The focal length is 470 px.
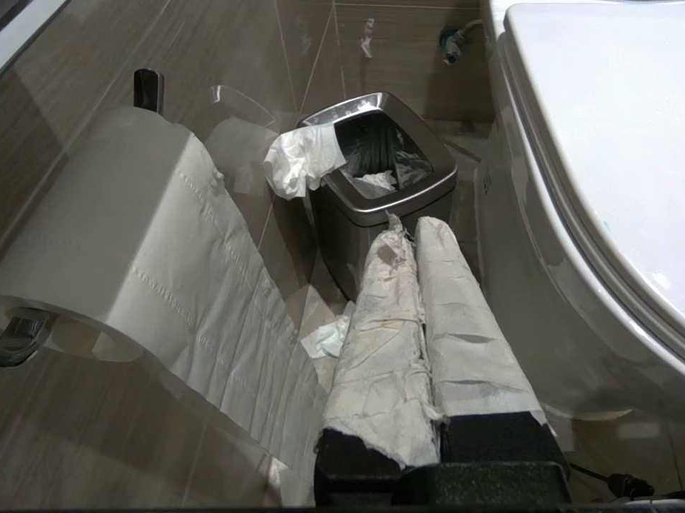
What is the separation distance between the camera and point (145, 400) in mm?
373

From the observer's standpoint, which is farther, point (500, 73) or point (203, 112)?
point (500, 73)

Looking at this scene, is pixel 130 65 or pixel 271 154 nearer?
pixel 130 65

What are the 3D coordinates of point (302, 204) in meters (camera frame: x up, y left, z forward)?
(0.089, 0.068, 0.804)

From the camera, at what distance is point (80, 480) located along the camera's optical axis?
1.002 ft

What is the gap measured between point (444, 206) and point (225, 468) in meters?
0.44

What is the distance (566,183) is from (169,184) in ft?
1.08

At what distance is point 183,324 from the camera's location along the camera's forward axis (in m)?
0.22

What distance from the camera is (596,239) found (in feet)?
1.19

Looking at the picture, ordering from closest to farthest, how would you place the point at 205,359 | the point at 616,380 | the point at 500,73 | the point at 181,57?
the point at 205,359
the point at 181,57
the point at 616,380
the point at 500,73

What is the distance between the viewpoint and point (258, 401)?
12.27 inches

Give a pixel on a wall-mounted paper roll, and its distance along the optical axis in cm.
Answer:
(111, 228), 18.9 cm

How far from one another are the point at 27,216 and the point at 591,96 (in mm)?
471

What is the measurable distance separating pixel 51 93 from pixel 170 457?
31.1 cm

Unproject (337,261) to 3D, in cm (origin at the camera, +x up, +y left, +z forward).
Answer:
(-0.7, 0.8, 75.7)

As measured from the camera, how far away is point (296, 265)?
804mm

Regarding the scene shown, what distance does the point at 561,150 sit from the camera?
0.41 metres

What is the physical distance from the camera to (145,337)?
18.9 cm
